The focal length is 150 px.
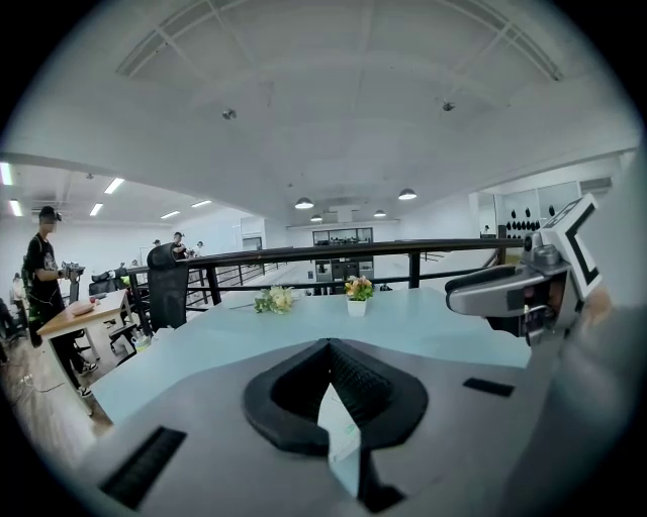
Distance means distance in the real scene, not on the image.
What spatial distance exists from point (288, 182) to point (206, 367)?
507.9 cm

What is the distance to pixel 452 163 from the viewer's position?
286.4 centimetres

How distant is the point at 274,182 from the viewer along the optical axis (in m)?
4.17

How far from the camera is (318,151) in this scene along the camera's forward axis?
3.25 m

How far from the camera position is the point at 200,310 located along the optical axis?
0.99 metres

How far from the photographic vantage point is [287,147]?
2.95 m

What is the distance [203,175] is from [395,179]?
5090mm

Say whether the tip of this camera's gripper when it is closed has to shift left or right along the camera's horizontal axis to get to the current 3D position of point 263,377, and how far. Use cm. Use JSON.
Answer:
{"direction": "left", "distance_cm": 3.4}

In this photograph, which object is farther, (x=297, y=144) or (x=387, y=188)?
(x=387, y=188)

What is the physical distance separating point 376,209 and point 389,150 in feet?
9.55

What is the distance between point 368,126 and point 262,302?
366.6 cm

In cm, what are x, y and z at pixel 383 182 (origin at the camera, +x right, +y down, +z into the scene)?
(190.8, -265.1, 459.1)

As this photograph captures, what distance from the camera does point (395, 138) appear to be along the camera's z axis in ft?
9.00

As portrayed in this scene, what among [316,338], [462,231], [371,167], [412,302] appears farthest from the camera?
[371,167]

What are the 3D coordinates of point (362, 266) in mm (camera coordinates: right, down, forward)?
(1836, 244, 7666)

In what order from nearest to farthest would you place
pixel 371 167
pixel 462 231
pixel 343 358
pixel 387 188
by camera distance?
1. pixel 343 358
2. pixel 462 231
3. pixel 371 167
4. pixel 387 188

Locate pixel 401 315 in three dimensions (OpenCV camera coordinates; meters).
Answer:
(0.275, 0.199, 0.508)

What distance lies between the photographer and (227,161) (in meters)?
2.41

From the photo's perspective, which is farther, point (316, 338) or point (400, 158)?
point (400, 158)

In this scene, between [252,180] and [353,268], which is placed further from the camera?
[353,268]

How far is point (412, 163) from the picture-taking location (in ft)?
11.51

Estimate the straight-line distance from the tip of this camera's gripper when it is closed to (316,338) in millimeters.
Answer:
359

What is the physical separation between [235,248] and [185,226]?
2131mm

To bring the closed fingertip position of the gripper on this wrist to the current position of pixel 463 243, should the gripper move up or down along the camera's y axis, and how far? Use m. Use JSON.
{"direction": "up", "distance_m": 0.170}

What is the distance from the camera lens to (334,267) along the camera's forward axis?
7.76m

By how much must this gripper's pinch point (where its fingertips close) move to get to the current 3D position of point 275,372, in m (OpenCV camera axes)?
(-0.031, -0.004, -0.053)

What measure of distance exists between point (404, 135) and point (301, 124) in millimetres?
2237
